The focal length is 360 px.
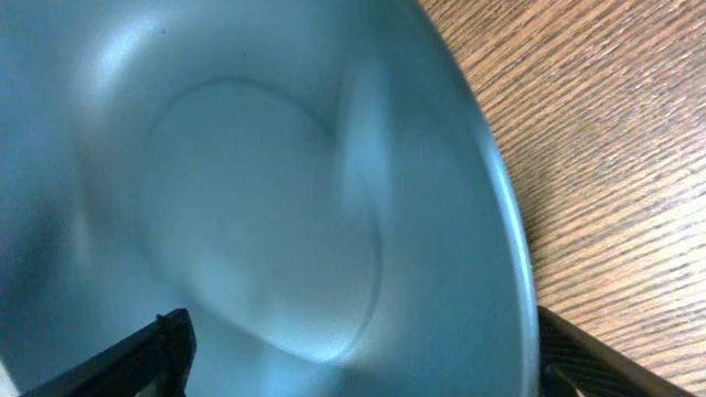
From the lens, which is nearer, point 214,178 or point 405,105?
point 405,105

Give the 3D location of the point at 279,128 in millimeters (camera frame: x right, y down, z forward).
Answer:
(-23, -22, 115)

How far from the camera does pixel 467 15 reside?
0.295 ft

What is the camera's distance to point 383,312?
0.373 ft

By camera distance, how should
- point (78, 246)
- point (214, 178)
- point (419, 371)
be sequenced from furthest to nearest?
point (78, 246)
point (214, 178)
point (419, 371)

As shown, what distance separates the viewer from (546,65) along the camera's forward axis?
0.278 ft

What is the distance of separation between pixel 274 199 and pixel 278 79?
3.9cm

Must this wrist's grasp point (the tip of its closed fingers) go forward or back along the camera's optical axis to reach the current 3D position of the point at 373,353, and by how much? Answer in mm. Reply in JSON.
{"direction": "forward", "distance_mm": 24}

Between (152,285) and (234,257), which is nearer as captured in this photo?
(234,257)

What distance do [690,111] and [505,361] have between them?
6.8 cm

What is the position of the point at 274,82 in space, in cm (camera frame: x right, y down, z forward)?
(-2.4, -3.6, 11.1)

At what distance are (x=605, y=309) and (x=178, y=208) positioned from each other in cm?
14.7

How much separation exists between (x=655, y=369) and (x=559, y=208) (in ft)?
0.151

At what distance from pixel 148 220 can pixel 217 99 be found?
0.068 meters

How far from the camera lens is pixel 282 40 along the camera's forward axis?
10.4 cm

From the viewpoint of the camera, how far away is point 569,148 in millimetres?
86

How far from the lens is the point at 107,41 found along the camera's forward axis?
126mm

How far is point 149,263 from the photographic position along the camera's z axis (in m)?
0.160

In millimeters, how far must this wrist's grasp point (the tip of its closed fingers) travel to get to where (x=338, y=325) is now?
31

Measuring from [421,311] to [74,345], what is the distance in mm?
151

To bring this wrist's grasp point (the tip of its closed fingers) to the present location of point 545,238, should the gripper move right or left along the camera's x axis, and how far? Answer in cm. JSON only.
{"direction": "right", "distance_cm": 5.1}

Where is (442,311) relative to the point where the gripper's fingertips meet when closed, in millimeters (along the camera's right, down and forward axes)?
(26, -3, 4)

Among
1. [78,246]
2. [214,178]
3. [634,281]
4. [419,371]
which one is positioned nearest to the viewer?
[634,281]

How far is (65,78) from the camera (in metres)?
0.135

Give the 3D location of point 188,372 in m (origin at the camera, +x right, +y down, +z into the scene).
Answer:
(-0.038, 0.041, 0.084)

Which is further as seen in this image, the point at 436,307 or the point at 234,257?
the point at 234,257

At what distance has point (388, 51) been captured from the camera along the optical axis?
0.090 m
